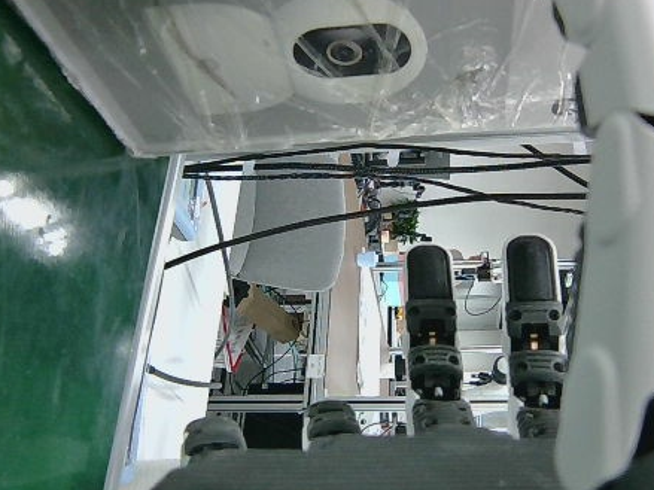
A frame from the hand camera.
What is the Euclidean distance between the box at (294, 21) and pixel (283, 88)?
3.1 cm
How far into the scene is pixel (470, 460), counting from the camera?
9.3 cm
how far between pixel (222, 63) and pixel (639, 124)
14.0 cm
